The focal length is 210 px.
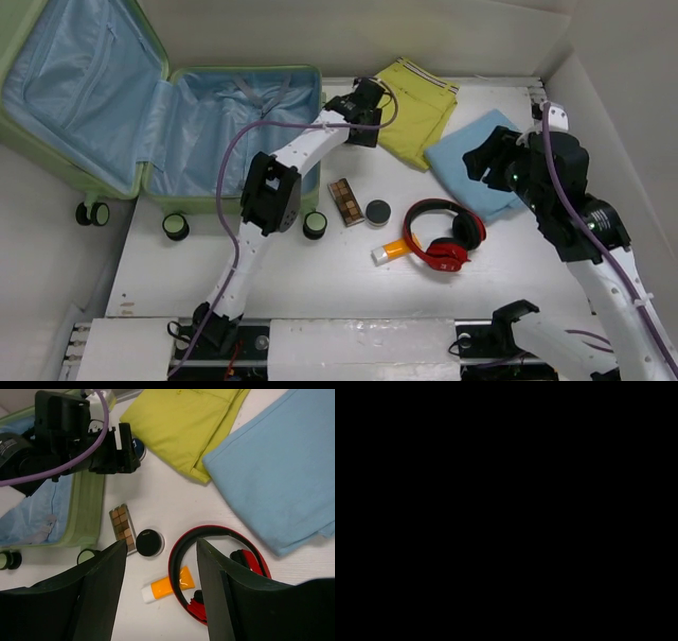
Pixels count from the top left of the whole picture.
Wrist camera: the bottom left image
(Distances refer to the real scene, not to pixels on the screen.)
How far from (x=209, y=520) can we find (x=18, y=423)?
2.267 feet

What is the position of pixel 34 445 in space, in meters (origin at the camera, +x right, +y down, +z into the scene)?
(-0.188, -0.100, 0.288)

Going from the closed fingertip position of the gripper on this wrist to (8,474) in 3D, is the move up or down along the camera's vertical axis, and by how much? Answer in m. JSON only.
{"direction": "up", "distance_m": 0.072}

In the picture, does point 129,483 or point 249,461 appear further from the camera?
point 129,483

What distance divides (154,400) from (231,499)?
0.339 meters

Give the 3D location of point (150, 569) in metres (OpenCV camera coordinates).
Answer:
(-0.041, 0.122, 0.475)

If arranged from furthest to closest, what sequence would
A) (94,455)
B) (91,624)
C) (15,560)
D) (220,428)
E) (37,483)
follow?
(15,560) → (220,428) → (94,455) → (37,483) → (91,624)

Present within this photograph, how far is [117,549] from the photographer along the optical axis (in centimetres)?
12.2

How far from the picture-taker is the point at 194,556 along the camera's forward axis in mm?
443

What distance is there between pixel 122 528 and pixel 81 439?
25.1cm

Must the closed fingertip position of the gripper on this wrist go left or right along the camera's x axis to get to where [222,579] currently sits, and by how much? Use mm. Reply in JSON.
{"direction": "right", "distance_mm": 26}

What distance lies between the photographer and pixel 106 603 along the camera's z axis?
101mm

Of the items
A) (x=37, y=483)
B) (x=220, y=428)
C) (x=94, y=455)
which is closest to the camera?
(x=37, y=483)

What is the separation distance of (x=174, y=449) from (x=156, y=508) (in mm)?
147

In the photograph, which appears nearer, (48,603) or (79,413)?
(48,603)

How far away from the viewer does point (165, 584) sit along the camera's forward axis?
1.424 ft

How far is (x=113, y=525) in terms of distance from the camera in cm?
53.5

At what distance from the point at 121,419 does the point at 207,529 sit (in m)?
0.392

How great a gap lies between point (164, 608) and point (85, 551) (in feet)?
0.756

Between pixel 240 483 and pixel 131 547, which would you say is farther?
pixel 131 547

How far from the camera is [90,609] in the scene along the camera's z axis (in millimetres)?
81

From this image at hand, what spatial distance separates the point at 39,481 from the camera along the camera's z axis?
29.6cm

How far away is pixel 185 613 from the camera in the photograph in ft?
1.391

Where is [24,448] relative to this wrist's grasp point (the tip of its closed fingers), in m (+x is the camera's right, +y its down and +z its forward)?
(-0.182, -0.107, 0.115)

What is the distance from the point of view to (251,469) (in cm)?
40.6

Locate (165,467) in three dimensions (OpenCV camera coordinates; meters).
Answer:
(-0.006, -0.123, 0.520)

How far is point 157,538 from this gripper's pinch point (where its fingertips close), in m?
0.311
